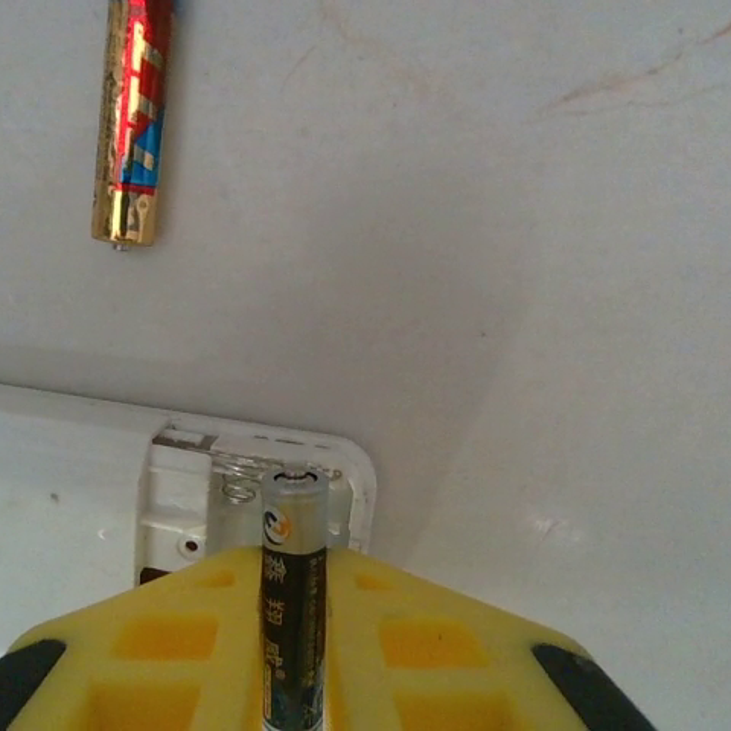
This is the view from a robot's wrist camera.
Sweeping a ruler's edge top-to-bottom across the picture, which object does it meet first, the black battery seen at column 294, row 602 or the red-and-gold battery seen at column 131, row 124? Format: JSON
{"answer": "the red-and-gold battery"}
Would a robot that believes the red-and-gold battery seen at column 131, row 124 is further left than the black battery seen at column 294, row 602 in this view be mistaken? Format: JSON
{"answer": "no"}
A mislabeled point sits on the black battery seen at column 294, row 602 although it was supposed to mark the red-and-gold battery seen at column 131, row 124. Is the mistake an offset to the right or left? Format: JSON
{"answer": "right"}
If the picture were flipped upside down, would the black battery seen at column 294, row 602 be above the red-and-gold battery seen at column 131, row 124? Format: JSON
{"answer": "yes"}
